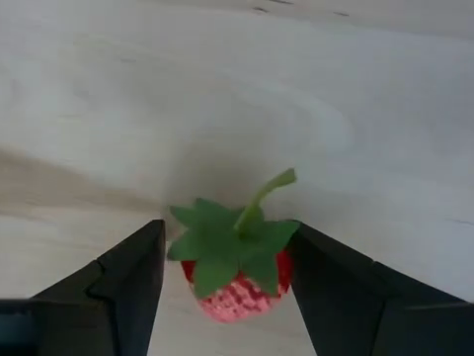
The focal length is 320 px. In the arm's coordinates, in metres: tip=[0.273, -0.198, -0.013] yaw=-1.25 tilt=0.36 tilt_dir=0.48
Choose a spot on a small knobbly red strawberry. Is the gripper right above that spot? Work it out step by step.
Small knobbly red strawberry: pixel (240, 282)
Going straight down, the gripper lands at: (231, 237)
Gap right in the picture ≈ 0.003 m
Gap up in the picture ≈ -0.011 m
Picture right, in the arm's axes = (cos(yaw), sin(yaw)) = (cos(-1.25), sin(-1.25)) = (0.315, -0.949)
Picture up, in the arm's axes = (-sin(yaw), cos(yaw)) = (0.949, 0.315)
Move = gap right × picture right + gap up × picture up = 0.003 × (0.315, -0.949) + (-0.011) × (0.949, 0.315) = (-0.009, -0.006) m
New position = tip + move = (0.273, -0.198) + (-0.009, -0.006) = (0.264, -0.204) m
Length of the move = √((-0.009)² + (-0.006)²) = 0.011 m
Lined up (within 0.02 m)? 0.011 < 0.02, so yes
